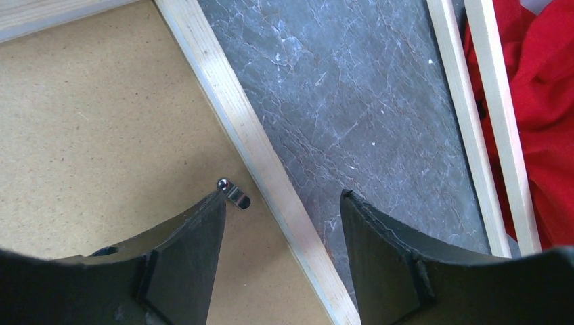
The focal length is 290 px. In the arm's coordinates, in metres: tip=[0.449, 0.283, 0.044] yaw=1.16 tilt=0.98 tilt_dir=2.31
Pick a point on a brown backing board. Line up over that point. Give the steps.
Brown backing board: pixel (118, 152)
Spot straight below the gripper: (271, 193)
Offset right in the image ≈ -0.072 m
Offset up in the image ≈ 0.022 m
Image right, in the arm's axes = (cos(yaw), sin(yaw)) = (cos(1.16), sin(1.16)) = (0.399, 0.917)
Image up, in the arm's axes = (-sin(yaw), cos(yaw)) = (-0.917, 0.399)
Move = offset right * image right + offset up * image up = -0.072 * (0.399, 0.917) + 0.022 * (-0.917, 0.399) = (-0.049, -0.057) m
Goal = tip + move = (0.449, 0.283) + (-0.049, -0.057) = (0.400, 0.226) m
Length of the move = sqrt((-0.049)^2 + (-0.057)^2) = 0.075 m
Lined up before the move (within 0.02 m)? 0.075 >= 0.02, so no
